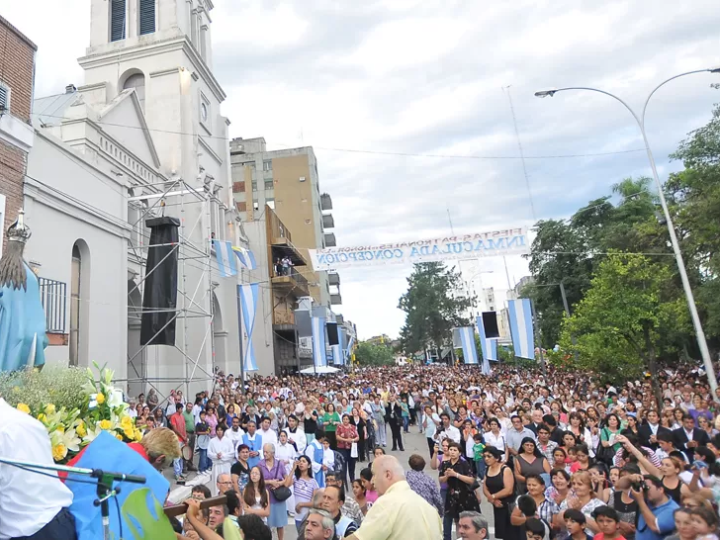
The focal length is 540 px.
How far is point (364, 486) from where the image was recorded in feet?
20.2

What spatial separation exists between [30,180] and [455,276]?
66.7 m

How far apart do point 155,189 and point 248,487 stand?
581 inches

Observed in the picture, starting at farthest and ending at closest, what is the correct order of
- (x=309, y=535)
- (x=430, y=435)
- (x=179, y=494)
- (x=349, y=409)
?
(x=349, y=409) > (x=430, y=435) > (x=179, y=494) > (x=309, y=535)

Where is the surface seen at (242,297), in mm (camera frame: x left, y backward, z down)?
(4599, -20755, 1064)

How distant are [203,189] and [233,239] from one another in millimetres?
8611

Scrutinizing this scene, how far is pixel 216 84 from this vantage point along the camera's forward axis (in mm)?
27765

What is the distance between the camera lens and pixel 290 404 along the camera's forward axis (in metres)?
14.6

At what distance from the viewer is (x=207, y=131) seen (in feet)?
86.1

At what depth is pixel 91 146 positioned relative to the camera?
1560 cm

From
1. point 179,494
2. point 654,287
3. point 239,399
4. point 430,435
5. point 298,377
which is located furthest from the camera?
point 298,377

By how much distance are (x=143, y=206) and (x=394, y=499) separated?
1764 centimetres

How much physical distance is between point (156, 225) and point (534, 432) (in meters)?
12.5

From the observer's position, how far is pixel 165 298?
15.8 meters

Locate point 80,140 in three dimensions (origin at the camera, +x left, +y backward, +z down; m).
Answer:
(8.22, -15.36, -3.79)

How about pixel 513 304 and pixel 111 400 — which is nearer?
pixel 111 400

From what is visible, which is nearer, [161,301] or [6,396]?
[6,396]

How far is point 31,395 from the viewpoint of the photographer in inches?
141

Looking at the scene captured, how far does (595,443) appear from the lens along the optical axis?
9.32 m

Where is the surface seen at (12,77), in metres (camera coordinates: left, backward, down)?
(7.58, -11.30, -4.19)

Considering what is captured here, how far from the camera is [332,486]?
17.5 feet

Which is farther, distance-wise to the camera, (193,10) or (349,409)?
(193,10)

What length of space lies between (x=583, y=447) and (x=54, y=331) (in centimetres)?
1039
